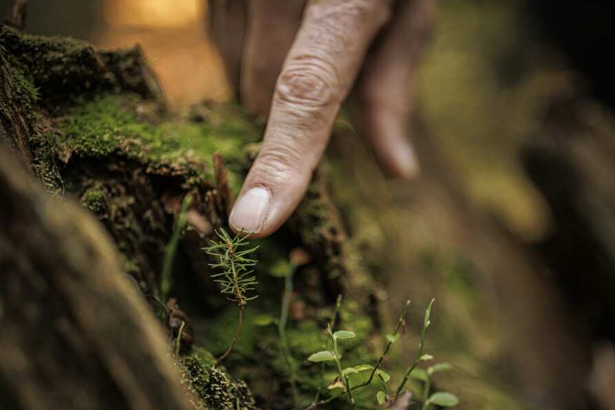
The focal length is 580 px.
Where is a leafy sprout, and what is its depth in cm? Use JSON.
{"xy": [234, 274], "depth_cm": 18.3}
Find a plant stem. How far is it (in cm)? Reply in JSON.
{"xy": [283, 331], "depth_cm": 21.2}
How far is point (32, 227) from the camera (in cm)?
13.6
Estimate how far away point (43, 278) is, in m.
0.136
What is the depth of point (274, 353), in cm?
22.5
